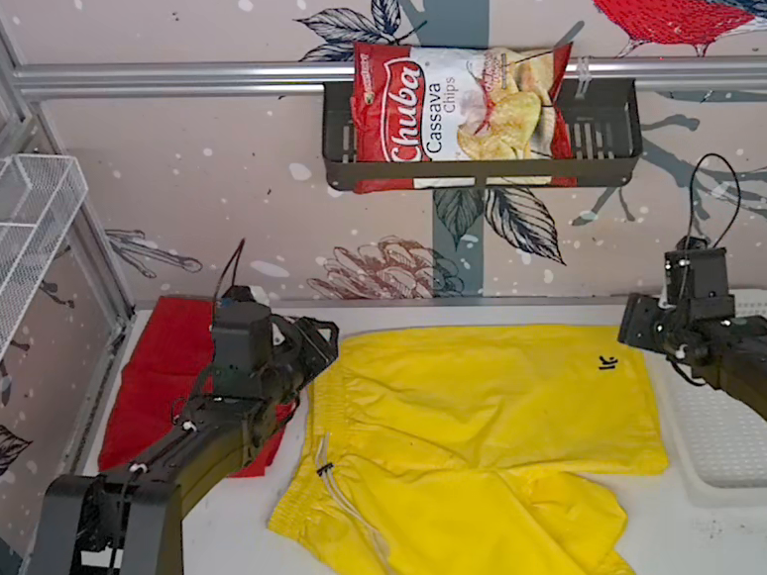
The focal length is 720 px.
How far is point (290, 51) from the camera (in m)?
0.938
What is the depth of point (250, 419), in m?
0.717
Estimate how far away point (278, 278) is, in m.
1.256
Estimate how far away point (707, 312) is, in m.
0.774
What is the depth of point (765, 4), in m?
0.928
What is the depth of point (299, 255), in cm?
122.2
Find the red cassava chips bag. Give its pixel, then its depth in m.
(413, 105), 0.907 m
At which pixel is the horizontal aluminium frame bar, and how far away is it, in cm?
(741, 70), 96.0 cm
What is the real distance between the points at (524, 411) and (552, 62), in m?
0.483
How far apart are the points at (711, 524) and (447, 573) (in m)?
0.364
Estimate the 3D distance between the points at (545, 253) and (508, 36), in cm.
38.9
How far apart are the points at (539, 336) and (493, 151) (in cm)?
36.2
